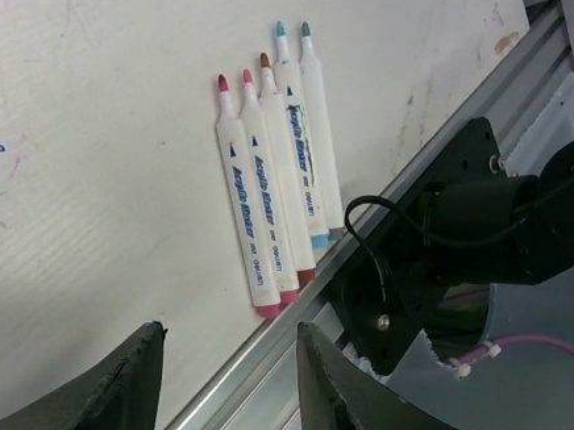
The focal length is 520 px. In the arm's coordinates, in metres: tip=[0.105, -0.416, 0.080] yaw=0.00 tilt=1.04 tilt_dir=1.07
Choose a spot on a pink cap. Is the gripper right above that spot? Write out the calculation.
Pink cap: at (267, 310)
Where the gripper would land: (128, 313)
Offset right in the image ≈ 0.069 m
Offset up in the image ≈ -0.003 m
Image right, in the arm's axes = (cos(yaw), sin(yaw)) = (cos(0.00), sin(0.00)) = (1.000, 0.000)
Image up, in the arm's axes = (-sin(yaw), cos(yaw)) = (0.000, 1.000)
Move = offset right × image right + offset up × image up = 0.069 × (1.000, 0.000) + (-0.003) × (0.000, 1.000) = (0.069, -0.003) m
New position = tip + move = (0.105, -0.416) + (0.069, -0.003) = (0.174, -0.419) m
Length of the move = √(0.069² + (-0.003)²) = 0.069 m
Lined up (within 0.02 m)? 0.069 ≥ 0.02, so no
